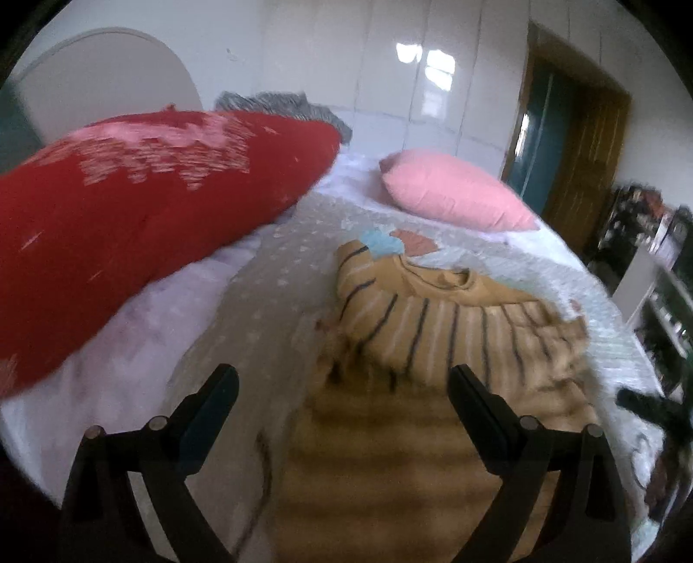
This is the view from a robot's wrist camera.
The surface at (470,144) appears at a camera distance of 173.0cm.
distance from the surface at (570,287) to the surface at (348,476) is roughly 63.8cm
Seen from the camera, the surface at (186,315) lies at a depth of 27.7cm.
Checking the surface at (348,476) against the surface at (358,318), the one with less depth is the surface at (348,476).
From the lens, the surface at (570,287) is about 46.5cm away.
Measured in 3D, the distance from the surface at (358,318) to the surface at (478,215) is 45.7cm.
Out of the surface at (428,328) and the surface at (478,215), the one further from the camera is the surface at (478,215).
